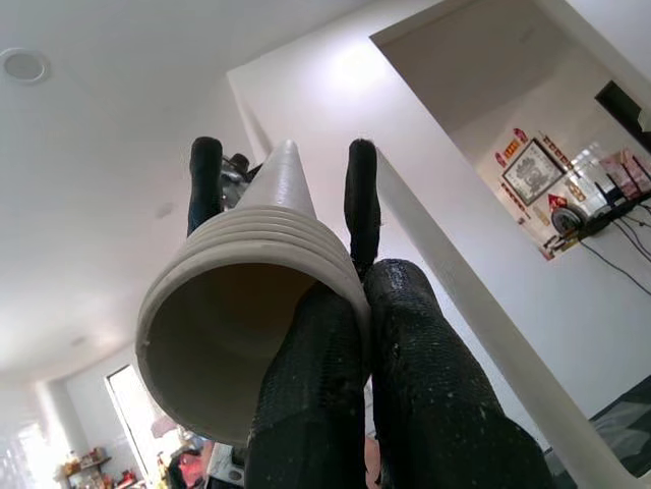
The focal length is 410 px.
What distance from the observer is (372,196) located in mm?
168

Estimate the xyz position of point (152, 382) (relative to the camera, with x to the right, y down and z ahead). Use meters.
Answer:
(-0.032, 0.026, 0.076)

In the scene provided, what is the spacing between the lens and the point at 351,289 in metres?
0.07

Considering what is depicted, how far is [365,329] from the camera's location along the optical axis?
73mm

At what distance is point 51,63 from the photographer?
1020 millimetres

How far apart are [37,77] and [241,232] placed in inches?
49.70

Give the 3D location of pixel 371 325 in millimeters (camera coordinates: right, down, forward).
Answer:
(8, 15, 74)

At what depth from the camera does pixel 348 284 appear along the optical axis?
0.08 meters

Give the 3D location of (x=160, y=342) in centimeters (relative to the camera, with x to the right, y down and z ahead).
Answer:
(-3.2, 2.0, 8.0)

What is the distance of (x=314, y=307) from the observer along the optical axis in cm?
7.0

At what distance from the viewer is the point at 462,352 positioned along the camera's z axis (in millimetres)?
60

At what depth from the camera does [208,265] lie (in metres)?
0.07

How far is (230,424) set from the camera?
0.280 ft

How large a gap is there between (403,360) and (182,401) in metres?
0.05
